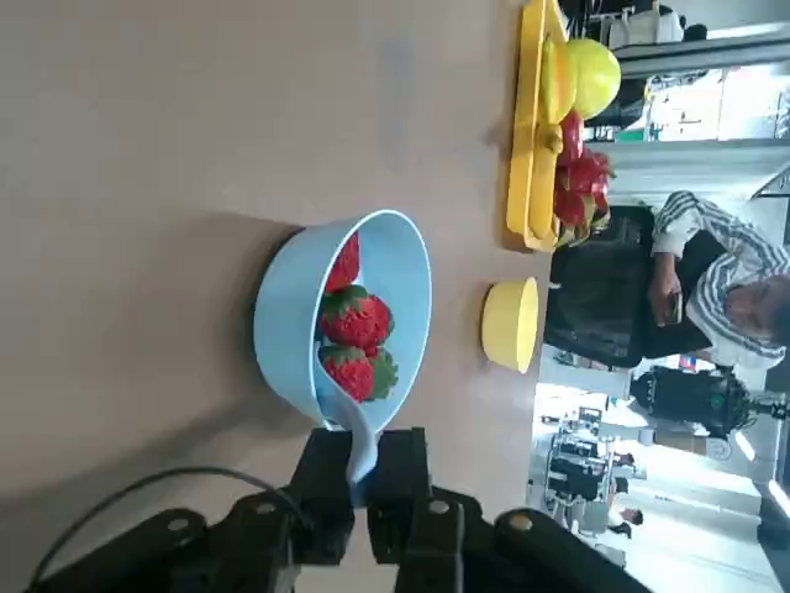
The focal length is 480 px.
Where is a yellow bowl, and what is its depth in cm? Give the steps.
Pixel: (507, 323)
Edge pixels: (507, 368), (511, 280)
Size in pixels = √((511 - 507)² + (368 - 280)²) = 88 px
True size ≈ 10.4 cm
Distance from the camera = focal length · true size / size in pixels = 480 · 10.4 / 88 = 56.7 cm
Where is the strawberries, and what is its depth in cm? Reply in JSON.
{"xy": [353, 318], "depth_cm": 24.6}
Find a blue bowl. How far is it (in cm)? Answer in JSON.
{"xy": [289, 346], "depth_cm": 20.5}
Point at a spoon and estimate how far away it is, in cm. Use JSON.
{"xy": [362, 440], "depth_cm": 13.8}
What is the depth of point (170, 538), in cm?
9.3
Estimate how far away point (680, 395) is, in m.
2.15
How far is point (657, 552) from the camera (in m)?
5.43
